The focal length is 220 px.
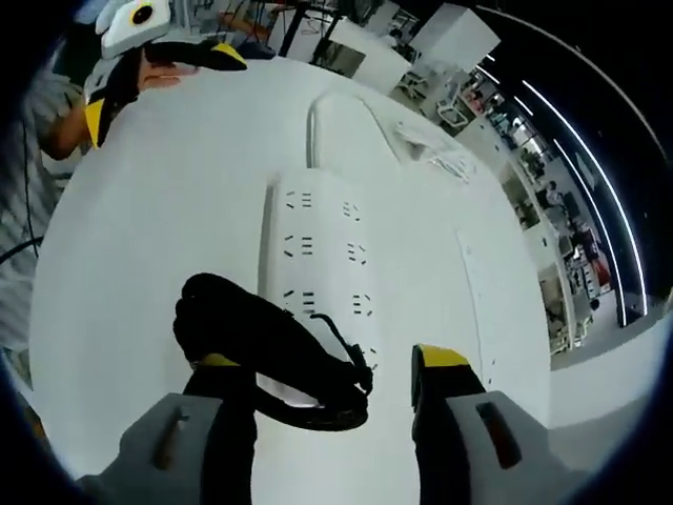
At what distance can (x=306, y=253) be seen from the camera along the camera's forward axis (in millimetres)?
177

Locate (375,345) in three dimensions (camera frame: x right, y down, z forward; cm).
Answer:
(3.3, 7.5, 16.6)

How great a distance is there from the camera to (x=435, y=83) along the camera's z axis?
2643 mm

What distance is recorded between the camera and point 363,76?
4.977ft

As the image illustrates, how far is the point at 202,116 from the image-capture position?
0.735 feet

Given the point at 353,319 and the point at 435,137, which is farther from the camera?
the point at 435,137

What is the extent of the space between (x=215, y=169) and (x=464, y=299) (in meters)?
0.37

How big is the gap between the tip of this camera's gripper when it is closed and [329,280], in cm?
5.7

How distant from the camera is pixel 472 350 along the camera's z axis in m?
0.25

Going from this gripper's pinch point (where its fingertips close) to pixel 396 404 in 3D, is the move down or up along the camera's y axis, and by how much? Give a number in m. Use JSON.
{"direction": "down", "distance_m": 0.097}

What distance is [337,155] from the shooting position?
0.941 feet

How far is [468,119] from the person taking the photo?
2216 mm

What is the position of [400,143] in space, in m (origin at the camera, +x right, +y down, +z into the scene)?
(0.131, -0.216, 0.392)

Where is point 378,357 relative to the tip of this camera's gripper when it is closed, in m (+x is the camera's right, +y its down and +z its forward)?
(0.024, 0.030, 0.036)

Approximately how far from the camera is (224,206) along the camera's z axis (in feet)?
0.63

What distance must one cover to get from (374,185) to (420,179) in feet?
0.41

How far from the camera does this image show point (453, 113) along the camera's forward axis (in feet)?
7.31

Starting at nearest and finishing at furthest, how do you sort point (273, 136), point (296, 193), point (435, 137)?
point (296, 193) → point (273, 136) → point (435, 137)

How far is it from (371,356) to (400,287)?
0.10m

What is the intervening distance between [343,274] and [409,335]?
4.39 inches

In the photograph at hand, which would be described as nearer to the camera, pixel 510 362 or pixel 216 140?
pixel 216 140

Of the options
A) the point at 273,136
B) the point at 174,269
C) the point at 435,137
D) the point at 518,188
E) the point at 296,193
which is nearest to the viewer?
the point at 174,269

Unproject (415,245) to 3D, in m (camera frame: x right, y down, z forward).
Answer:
(0.108, -0.009, 0.281)

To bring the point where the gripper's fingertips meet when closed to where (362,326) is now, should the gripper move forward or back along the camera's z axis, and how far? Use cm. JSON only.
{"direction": "forward", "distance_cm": 3.8}

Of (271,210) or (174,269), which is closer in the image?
(174,269)

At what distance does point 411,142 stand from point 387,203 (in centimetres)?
20.6

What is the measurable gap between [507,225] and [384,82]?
1771 millimetres
